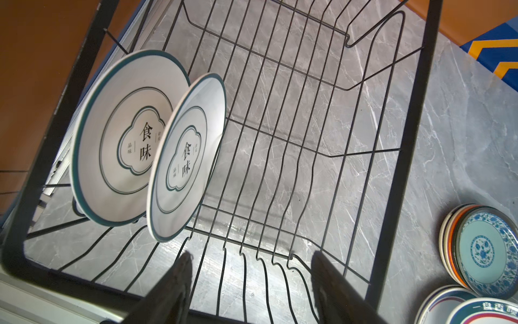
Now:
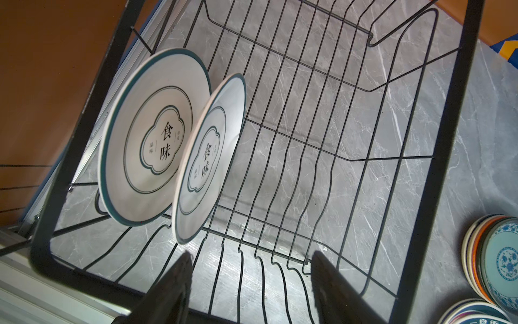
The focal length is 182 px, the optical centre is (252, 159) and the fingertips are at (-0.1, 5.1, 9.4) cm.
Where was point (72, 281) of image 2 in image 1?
[45, 282]
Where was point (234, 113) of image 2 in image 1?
[213, 113]
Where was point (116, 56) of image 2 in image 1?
[88, 58]
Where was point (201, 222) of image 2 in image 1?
[184, 221]
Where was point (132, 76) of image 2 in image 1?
[103, 76]
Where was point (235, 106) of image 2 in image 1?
[214, 106]
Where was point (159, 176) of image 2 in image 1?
[140, 177]
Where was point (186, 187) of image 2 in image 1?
[165, 186]
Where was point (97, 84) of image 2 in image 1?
[69, 85]
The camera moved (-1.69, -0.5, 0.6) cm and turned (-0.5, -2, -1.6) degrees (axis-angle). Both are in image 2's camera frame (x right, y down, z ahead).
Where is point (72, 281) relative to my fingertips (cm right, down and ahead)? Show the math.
Same point in image 1: (45, 282)
Lens distortion: small
Without the rotation = (45, 282) rotated by (0.5, 2, 1.6) degrees = (57, 270)
Shift in x = 57 - 72 = -15 px
Pixels from centre = 57 - 252 = -195 px
Depth = (focal length × move right - pixels from centre × move ahead) / shift = (182 × (-1.69) - (-195) × 0.6) / (-15) = (-307.58 - (-117)) / (-15) = -190.58 / (-15) = 12.7 cm
Right of the camera ≈ -12.6 cm
Down from the camera ≈ 8.0 cm
Offset = (right, down, depth) - fingertips = (-12.6, 8.0, 12.7) - (-0.1, 5.1, 9.4) = (-12.5, 2.9, 3.3) cm
Would the fingertips close on that exact spot? no
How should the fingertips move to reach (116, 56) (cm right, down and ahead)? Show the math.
Same point in image 1: (88, 58)
Lens distortion: small
Without the rotation = (88, 58) rotated by (0.5, 2, 1.6) degrees = (101, 55)
Shift in x = 101 - 116 = -15 px
Pixels from centre = 101 - 252 = -151 px
Depth = (focal length × move right - pixels from centre × move ahead) / shift = (182 × (-1.69) - (-151) × 0.6) / (-15) = (-307.58 - (-90.6)) / (-15) = -216.98 / (-15) = 14.5 cm
Right of the camera ≈ -10.9 cm
Down from the camera ≈ -7.7 cm
Offset = (right, down, depth) - fingertips = (-10.9, -7.7, 14.5) - (-0.1, 5.1, 9.4) = (-10.8, -12.8, 5.1) cm
Would the fingertips close on that exact spot? no
